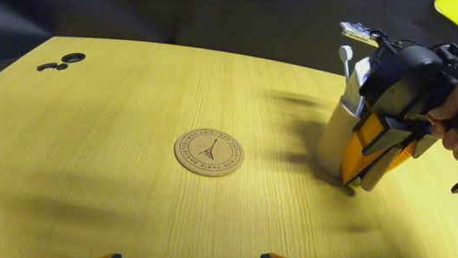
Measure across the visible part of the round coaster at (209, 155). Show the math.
Actual size ≈ 8.8 cm
Edge pixels: (175, 152), (242, 152)
Size in the image = 242 - 175 = 67 px
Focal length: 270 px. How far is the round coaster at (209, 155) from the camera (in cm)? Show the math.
Distance from the camera = focal length · actual size / size in the image = 270 · 8.8 / 67 = 35.5 cm
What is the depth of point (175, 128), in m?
0.38
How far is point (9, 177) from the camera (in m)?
0.26
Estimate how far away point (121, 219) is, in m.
0.25
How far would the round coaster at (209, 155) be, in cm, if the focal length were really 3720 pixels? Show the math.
Distance from the camera = focal length · actual size / size in the image = 3720 · 8.8 / 67 = 488.6 cm
